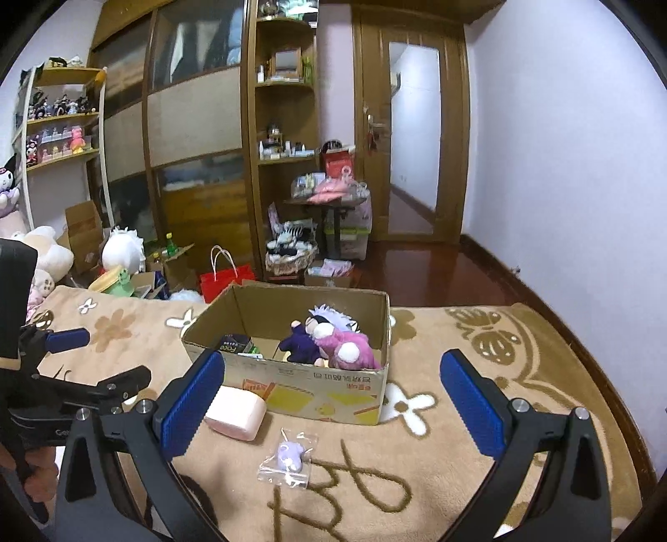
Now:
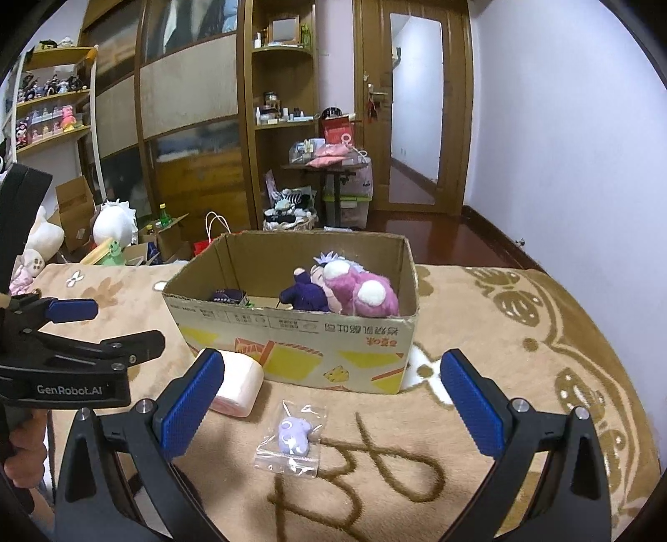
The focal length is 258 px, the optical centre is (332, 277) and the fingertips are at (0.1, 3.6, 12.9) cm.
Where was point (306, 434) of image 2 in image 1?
[300, 455]
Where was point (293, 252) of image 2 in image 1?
[291, 304]
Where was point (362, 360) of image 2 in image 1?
[345, 399]
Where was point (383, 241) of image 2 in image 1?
[368, 296]
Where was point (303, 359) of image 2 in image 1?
[298, 397]
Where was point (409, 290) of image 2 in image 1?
[386, 343]
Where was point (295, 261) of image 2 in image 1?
[293, 311]
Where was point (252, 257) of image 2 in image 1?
[256, 307]
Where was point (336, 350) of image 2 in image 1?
[324, 391]
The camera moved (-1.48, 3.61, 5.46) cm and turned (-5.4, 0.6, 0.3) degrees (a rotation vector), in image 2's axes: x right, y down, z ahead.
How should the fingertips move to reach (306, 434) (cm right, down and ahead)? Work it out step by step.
Match in image 1: (300, 455)
Lens distortion: too large to triangulate
Depth by eye: about 20.4 cm
Right of the camera: about -2.4 cm
Down from the camera: about 14.5 cm
From the fingertips = (right, down, depth) - fingertips = (-2.4, 14.5, 20.4) - (0.1, 3.6, 12.9) = (-2.5, 10.9, 7.5) cm
Would the fingertips close on that exact spot? no
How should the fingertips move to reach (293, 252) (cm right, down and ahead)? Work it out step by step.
Match in image 1: (291, 304)
Lens distortion: small
With the camera's turn undone = (291, 304) rotated by (5.4, -0.6, -0.3) degrees = (289, 280)
Disparity in y = 280 - 252 = 28 px
Pixels from centre = 280 - 277 = 3 px
Depth = (focal length * move down - pixels from centre * move ahead) / disparity = (258 * 3.61 - 3 * 5.46) / 28 = (931.38 - 16.38) / 28 = 915 / 28 = 32.7 cm
Right of the camera = (x - centre x) * depth / focal length = (293 - 332) * 32.7 / 258 = -4.9 cm
Down from the camera = (y - centre y) * depth / focal length = (252 - 277) * 32.7 / 258 = -3.2 cm
From the fingertips = (right, down, depth) - fingertips = (-4.9, -3.2, 32.7) - (0.1, 3.6, 12.9) = (-5.0, -6.8, 19.8) cm
Would the fingertips close on that exact spot? no
